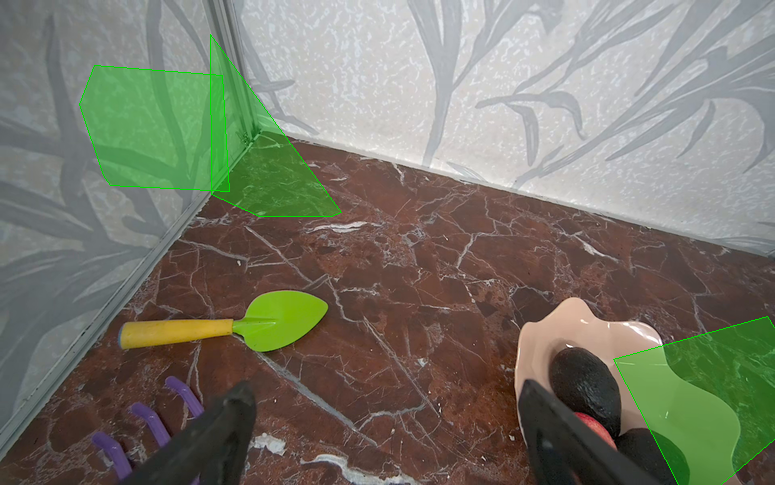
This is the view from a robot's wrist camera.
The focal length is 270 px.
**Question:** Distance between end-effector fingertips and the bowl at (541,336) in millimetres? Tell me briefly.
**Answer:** Looks like 322 millimeters.

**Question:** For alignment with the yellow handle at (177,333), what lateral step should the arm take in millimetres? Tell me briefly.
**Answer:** Around 225 millimeters to the left.

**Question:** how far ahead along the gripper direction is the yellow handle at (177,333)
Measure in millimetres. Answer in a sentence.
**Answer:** It's 166 millimeters.

